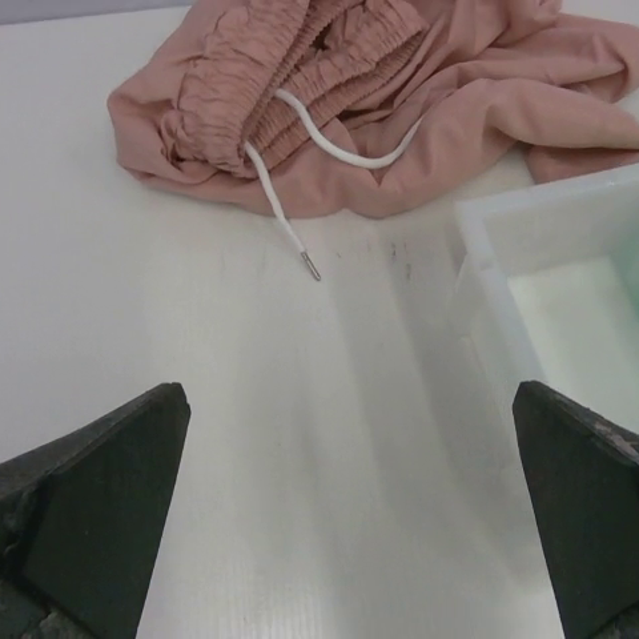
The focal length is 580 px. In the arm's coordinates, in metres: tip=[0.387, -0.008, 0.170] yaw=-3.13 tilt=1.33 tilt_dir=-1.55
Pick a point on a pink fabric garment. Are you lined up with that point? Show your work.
Pink fabric garment: at (510, 72)
Spot straight below the gripper: (361, 493)
Gap right in the image ≈ 0.096 m
Gap up in the image ≈ 0.242 m
Image right, in the arm's axes = (cos(yaw), sin(yaw)) = (cos(-3.13), sin(-3.13)) = (-1.000, -0.012)
Image up, in the arm's axes = (-sin(yaw), cos(yaw)) = (0.012, -1.000)
Move = gap right × image right + gap up × image up = 0.096 × (-1.000, -0.012) + 0.242 × (0.012, -1.000) = (-0.093, -0.243) m
Target = tip + move = (0.387, -0.008) + (-0.093, -0.243) = (0.294, -0.251) m
Length of the move = √((-0.093)² + (-0.243)²) = 0.260 m
Lined up (within 0.02 m)? 0.260 ≥ 0.02, so no
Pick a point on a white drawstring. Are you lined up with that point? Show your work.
White drawstring: at (369, 163)
Spot straight below the gripper: (361, 493)
Gap right in the image ≈ 0.008 m
Gap up in the image ≈ 0.171 m
Image right, in the arm's axes = (cos(yaw), sin(yaw)) = (cos(-3.13), sin(-3.13)) = (-1.000, -0.012)
Image up, in the arm's axes = (-sin(yaw), cos(yaw)) = (0.012, -1.000)
Move = gap right × image right + gap up × image up = 0.008 × (-1.000, -0.012) + 0.171 × (0.012, -1.000) = (-0.006, -0.171) m
Target = tip + move = (0.387, -0.008) + (-0.006, -0.171) = (0.381, -0.179) m
Length of the move = √((-0.006)² + (-0.171)²) = 0.171 m
Lined up (within 0.02 m)? 0.171 ≥ 0.02, so no
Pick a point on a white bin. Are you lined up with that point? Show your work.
White bin: at (611, 306)
Spot straight below the gripper: (361, 493)
Gap right in the image ≈ 0.147 m
Gap up in the image ≈ 0.103 m
Image right, in the arm's axes = (cos(yaw), sin(yaw)) = (cos(-3.13), sin(-3.13)) = (-1.000, -0.012)
Image up, in the arm's axes = (-sin(yaw), cos(yaw)) = (0.012, -1.000)
Move = gap right × image right + gap up × image up = 0.147 × (-1.000, -0.012) + 0.103 × (0.012, -1.000) = (-0.146, -0.105) m
Target = tip + move = (0.387, -0.008) + (-0.146, -0.105) = (0.241, -0.113) m
Length of the move = √((-0.146)² + (-0.105)²) = 0.180 m
Lined up (within 0.02 m)? 0.180 ≥ 0.02, so no
